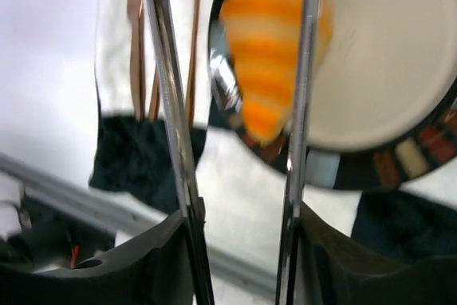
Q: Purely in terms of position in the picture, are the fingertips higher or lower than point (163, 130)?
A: lower
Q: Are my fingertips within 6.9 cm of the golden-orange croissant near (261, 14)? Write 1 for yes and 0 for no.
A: 0
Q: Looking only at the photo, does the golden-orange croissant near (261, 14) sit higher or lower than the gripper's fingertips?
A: higher
